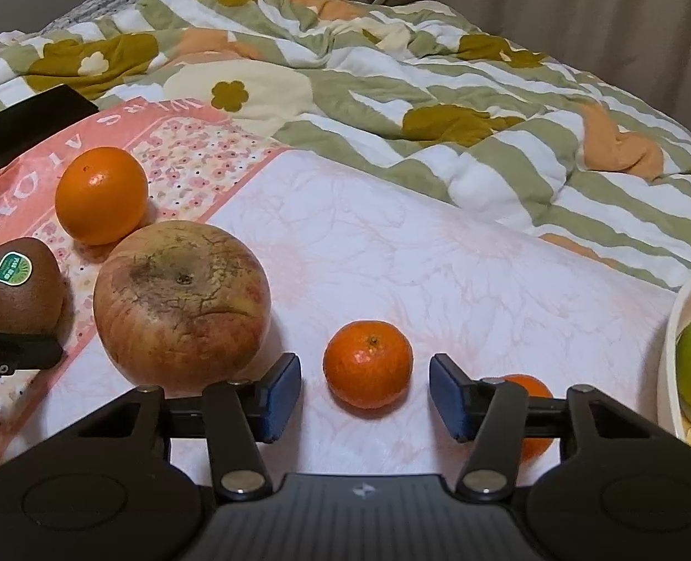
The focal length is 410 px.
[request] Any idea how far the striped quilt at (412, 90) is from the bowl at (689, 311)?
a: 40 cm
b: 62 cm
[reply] b
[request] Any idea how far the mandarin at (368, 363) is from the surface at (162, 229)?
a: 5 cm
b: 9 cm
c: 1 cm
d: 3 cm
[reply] b
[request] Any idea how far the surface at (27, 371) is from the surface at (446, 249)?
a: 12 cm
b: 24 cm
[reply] b
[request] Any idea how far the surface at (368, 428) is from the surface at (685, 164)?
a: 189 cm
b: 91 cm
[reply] b
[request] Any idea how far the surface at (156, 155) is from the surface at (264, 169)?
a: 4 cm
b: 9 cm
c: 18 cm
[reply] b
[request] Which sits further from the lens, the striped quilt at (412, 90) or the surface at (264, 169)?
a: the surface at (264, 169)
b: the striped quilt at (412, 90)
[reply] b
